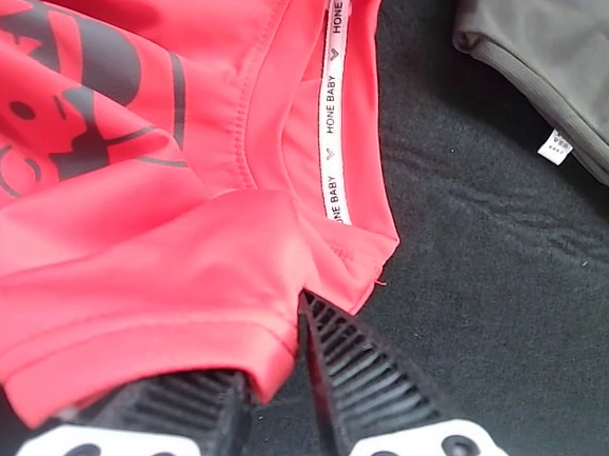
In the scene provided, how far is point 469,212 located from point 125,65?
17.3 cm

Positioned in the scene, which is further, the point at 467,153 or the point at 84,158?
the point at 467,153

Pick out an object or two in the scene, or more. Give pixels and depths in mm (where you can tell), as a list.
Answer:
- red shirt [153,261]
- grey shirt [563,50]: 222 mm

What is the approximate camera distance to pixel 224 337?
10.4cm

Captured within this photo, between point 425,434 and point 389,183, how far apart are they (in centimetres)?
16.7

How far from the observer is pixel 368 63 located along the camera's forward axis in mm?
205

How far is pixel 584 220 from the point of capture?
25.9cm

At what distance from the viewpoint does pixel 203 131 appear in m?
0.181

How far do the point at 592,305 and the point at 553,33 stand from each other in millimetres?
144

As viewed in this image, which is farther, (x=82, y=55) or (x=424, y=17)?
(x=424, y=17)

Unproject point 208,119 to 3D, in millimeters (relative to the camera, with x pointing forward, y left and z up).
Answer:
(181, 37, 41)

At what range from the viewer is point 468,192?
244 mm

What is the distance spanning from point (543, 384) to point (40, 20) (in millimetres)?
277

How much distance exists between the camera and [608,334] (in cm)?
26.3

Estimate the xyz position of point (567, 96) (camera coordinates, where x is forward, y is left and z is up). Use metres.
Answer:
(0.225, -0.123, 0.062)

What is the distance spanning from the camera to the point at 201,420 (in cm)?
8.5

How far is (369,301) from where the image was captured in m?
0.233

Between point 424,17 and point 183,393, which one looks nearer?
point 183,393
